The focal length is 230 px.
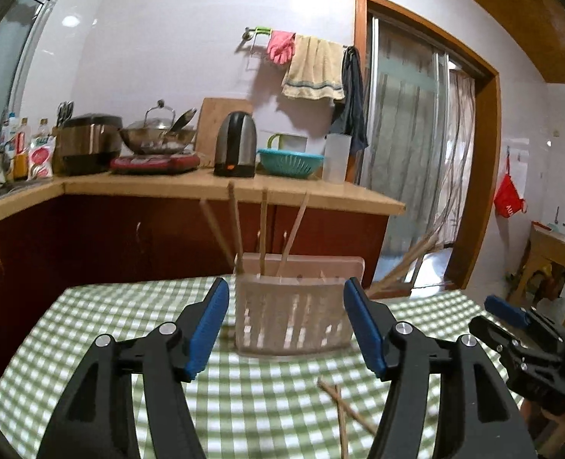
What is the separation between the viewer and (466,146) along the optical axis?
5.056 feet

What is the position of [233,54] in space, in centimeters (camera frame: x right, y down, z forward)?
(-25.3, -88.8, 93.6)

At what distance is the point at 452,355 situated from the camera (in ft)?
0.20

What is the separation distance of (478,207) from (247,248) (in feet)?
6.71

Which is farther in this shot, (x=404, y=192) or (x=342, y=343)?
(x=404, y=192)

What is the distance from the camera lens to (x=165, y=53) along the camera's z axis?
2.850ft

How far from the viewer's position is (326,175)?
1004 mm

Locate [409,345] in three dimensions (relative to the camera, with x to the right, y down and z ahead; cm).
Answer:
(4.4, 4.1, 6.7)

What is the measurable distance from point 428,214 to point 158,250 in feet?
5.69

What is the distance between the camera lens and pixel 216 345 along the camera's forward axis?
12.80 inches

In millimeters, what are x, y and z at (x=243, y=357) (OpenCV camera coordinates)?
(-59, 191, 309)

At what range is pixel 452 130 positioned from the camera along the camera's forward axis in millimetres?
1481

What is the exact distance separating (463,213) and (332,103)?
1.68 meters

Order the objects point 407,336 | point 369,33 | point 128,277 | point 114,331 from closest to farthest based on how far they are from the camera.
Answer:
point 407,336 → point 114,331 → point 128,277 → point 369,33

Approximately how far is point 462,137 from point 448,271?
1.30 metres

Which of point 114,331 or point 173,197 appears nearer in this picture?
point 114,331

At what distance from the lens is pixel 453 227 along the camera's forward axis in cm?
182.8

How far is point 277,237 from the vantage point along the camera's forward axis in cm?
66.9

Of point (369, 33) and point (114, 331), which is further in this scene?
point (369, 33)

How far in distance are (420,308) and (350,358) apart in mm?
253

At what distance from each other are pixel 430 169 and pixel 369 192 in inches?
39.67

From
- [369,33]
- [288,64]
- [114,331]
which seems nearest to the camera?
[114,331]

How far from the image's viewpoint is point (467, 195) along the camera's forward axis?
1.68 m
